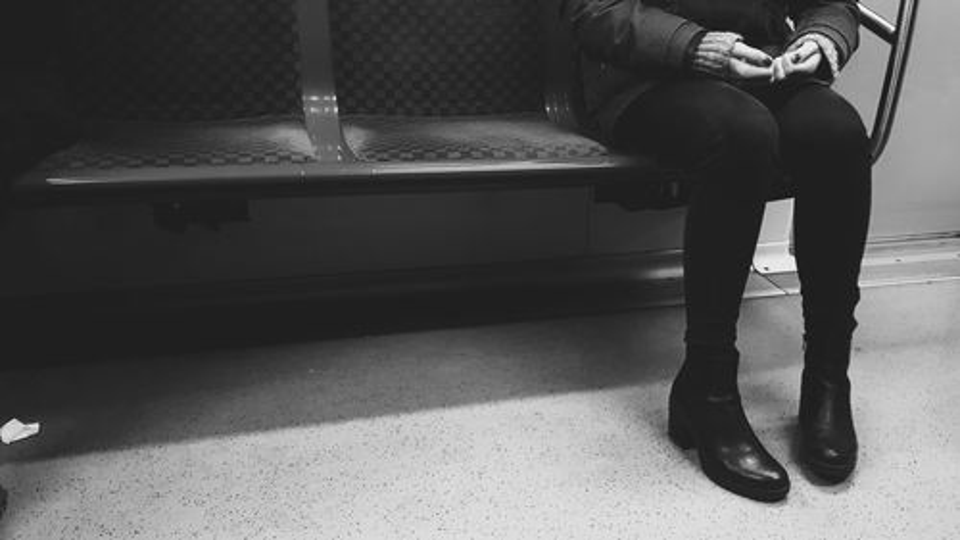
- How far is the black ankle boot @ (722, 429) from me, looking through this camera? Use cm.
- The black ankle boot @ (722, 429) has a depth from the camera of 167.2 cm.
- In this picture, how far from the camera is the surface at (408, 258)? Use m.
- The surface at (408, 258) sits 2.422 m from the camera.
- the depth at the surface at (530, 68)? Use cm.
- The camera sees the surface at (530, 68) at a depth of 225.3 cm.
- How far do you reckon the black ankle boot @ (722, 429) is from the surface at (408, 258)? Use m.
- A string stretched from the black ankle boot @ (722, 429) to the surface at (408, 258) would measure 0.981 m.
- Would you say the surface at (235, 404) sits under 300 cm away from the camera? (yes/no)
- yes
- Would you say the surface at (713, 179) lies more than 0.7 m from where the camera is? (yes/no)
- yes
